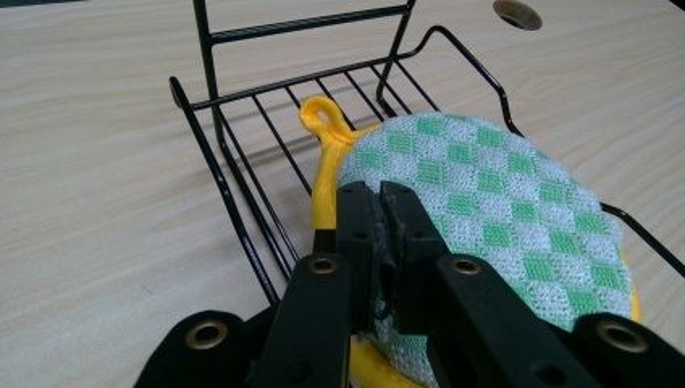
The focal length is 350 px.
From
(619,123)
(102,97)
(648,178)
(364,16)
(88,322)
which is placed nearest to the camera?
(88,322)

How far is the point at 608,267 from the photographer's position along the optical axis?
0.113 m

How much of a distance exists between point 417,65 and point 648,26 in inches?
11.89

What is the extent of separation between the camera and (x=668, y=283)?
0.656 feet

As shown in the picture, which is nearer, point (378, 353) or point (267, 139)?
point (378, 353)

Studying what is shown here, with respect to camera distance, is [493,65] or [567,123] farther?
[493,65]

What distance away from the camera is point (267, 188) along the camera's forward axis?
18.5 centimetres

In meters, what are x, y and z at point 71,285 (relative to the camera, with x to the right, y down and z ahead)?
(-0.112, 0.038, 0.144)

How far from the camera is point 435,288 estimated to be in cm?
7.3

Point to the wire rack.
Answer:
(243, 210)

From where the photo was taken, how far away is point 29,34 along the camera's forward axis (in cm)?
20.9

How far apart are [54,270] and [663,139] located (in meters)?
0.398

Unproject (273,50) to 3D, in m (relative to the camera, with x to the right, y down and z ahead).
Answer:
(-0.047, -0.098, 0.240)

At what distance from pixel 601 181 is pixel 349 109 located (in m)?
0.176

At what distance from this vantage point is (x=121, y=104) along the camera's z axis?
7.70 inches

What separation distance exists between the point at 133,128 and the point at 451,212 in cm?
17.4

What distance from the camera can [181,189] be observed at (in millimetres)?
175

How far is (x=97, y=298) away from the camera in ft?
0.470
